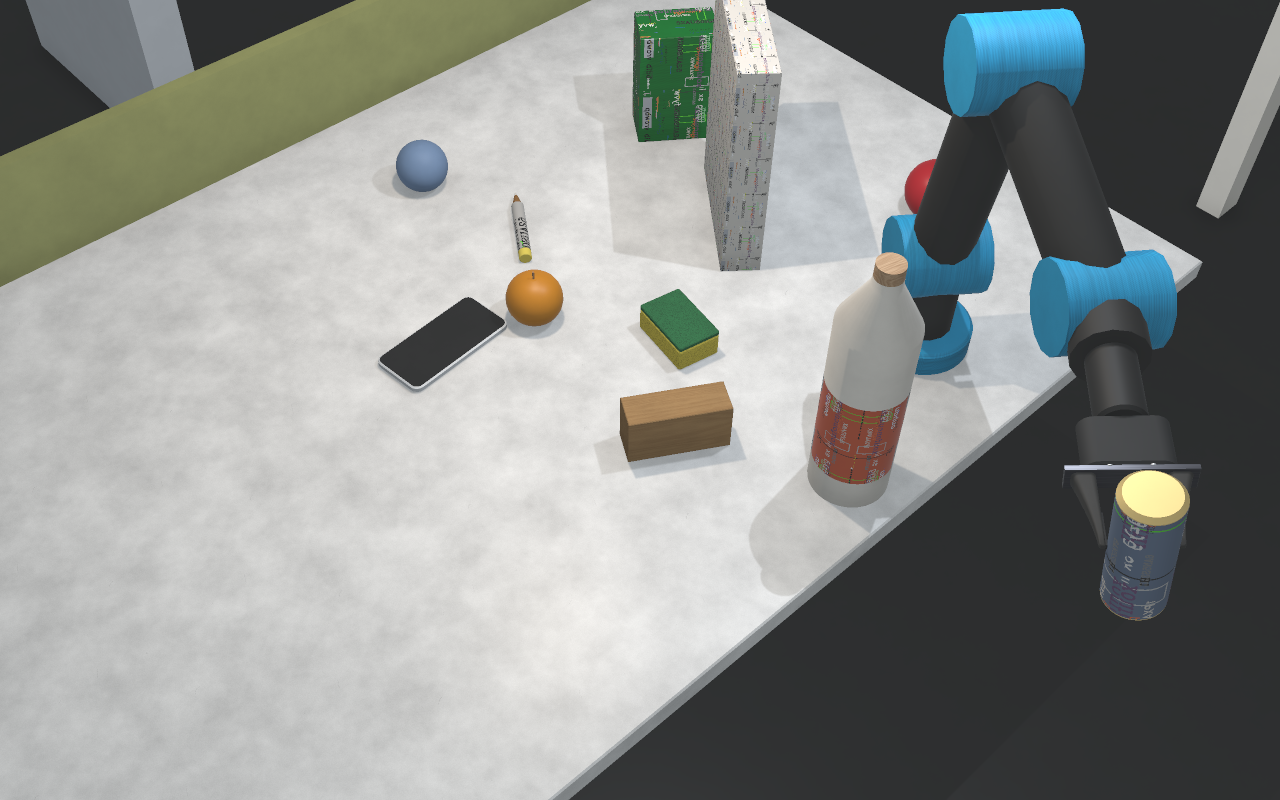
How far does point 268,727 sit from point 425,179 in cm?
75.9

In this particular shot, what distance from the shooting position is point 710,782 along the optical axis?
2004 millimetres

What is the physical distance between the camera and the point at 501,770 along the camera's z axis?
4.175 ft

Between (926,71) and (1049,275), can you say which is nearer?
(1049,275)

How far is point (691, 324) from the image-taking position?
1610 mm

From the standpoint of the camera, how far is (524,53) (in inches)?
79.80

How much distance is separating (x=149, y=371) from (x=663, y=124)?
739 mm

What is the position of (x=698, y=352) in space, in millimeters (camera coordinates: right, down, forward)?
(68, -55, 1607)

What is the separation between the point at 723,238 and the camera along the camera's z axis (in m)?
1.683

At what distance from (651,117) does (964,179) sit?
591 mm

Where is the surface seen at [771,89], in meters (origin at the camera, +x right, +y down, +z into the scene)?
(0.144, -0.340, 1.526)

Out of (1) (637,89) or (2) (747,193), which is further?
(1) (637,89)

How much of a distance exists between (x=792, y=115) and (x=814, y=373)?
0.491 metres

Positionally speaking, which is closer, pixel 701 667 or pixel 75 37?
pixel 701 667

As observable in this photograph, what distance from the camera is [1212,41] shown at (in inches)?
129.46

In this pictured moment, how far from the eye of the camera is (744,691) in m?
2.104

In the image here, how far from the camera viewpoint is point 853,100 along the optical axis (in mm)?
1966
